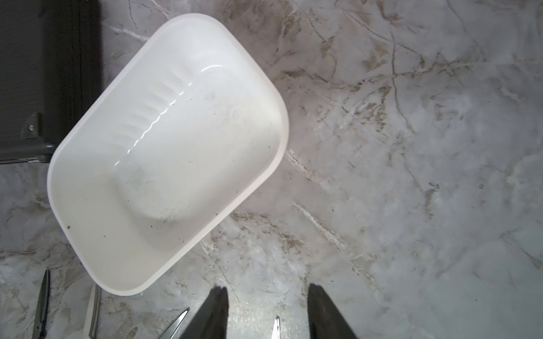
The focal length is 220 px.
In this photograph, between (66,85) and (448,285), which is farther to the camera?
(66,85)

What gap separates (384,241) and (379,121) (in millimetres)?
114

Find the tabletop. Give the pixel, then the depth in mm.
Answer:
(433, 115), 217 mm

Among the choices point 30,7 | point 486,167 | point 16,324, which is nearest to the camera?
point 486,167

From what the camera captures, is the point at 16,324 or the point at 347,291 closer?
the point at 347,291

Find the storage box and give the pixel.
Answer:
[171, 168]

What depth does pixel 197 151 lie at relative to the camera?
264mm

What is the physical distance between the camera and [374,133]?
0.227 metres

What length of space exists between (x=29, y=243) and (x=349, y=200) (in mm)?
454

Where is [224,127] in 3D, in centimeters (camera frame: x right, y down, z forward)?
(-5.6, -4.6, 25.8)

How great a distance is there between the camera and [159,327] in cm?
26.9

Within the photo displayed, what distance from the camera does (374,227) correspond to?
22.4cm

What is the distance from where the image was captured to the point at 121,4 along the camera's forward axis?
0.291 m

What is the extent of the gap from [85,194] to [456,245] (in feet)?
1.312

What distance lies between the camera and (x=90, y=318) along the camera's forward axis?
28.9 centimetres

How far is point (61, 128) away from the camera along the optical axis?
237mm

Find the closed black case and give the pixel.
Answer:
[13,64]

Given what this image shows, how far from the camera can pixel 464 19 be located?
0.214 metres

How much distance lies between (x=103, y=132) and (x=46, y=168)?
16.4 centimetres

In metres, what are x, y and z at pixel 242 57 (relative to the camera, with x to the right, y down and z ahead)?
(-0.025, -0.089, 0.187)
